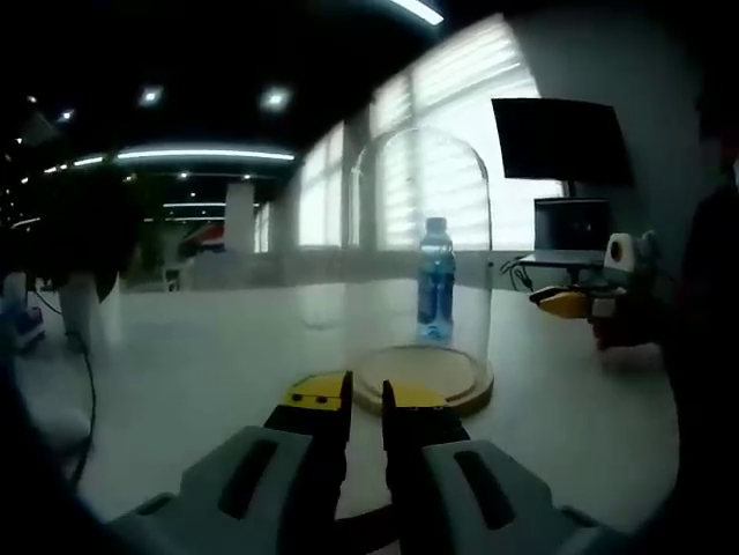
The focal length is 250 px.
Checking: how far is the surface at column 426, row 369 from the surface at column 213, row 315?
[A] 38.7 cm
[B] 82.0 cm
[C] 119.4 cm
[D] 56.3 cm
D
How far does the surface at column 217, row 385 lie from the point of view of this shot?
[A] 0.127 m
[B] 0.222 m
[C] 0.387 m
B
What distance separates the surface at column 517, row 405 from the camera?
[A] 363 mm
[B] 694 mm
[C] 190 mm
C
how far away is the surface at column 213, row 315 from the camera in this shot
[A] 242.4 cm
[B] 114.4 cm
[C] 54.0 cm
C
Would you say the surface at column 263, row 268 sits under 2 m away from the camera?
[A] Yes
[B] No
A
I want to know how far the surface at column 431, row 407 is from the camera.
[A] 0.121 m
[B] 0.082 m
B
